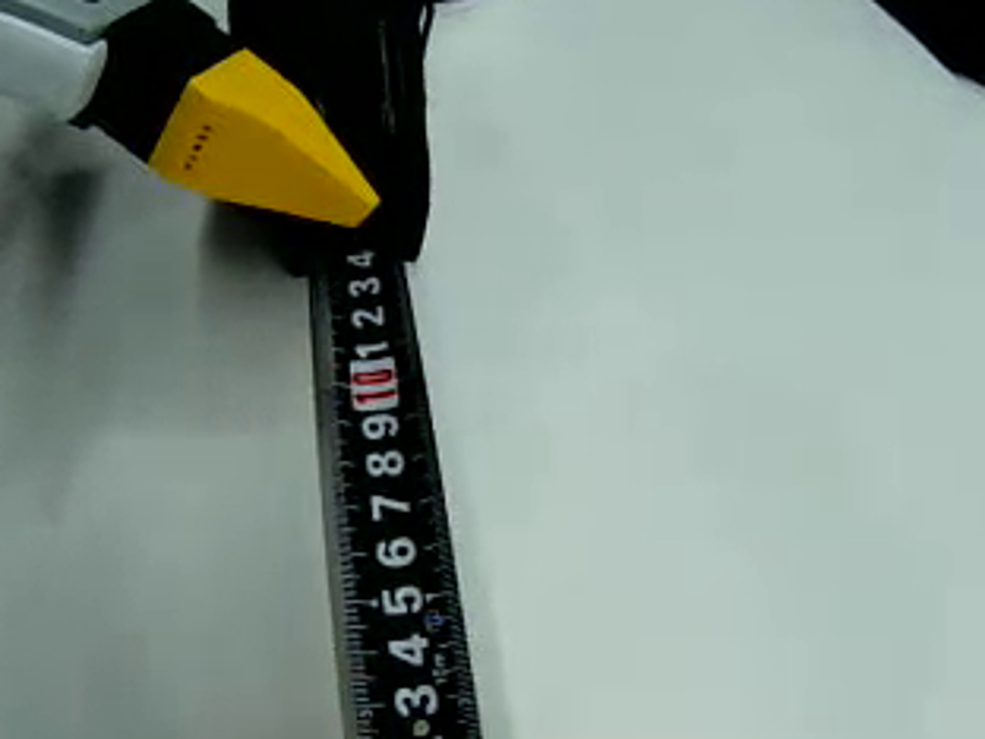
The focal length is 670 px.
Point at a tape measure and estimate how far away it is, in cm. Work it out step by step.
Location: (402, 633)
Endpoints: (334, 569), (453, 551)
Span in the image = √((453 − 334)² + (569 − 551)²) = 120 px
Actual span ≈ 2.2 cm
Depth = focal length × actual span ÷ span in the image = 670 × 2.2 ÷ 120 = 12.3 cm
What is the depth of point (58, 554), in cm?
14.8
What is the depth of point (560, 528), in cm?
14.6
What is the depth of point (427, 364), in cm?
16.4
